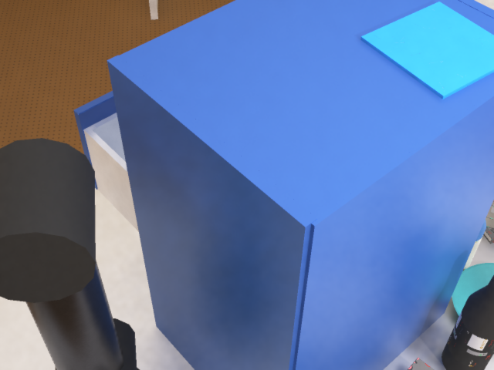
What's the straight distance from the tile at [436, 48] over to the point at [455, 267]? Use m. Answer in JSON.
=> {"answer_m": 0.359}
How far is the tile at [436, 48] from where the picture was taken? Use m. Answer in JSON.
=> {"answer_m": 0.629}
Checking: how far is the point at [311, 200] from my camera right now? Use m. Answer in JSON.
=> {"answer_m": 0.505}
Can you measure the point at [140, 340] to the point at [16, 227]? Use m. Answer in JSON.
=> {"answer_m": 0.494}
Need depth of the point at [415, 85] from the camera. Use m. Answer in JSON.
=> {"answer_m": 0.598}
What is the Euclidean distance between the point at [311, 200] and the point at [24, 77]? Use m. Answer in JSON.
=> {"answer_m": 2.482}
Is the point at [455, 267] out past 0.54 meters from the camera? Answer in JSON.
=> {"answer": true}
What is the distance between the camera and the point at [8, 367]? Use m. Answer in JSON.
=> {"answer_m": 0.936}
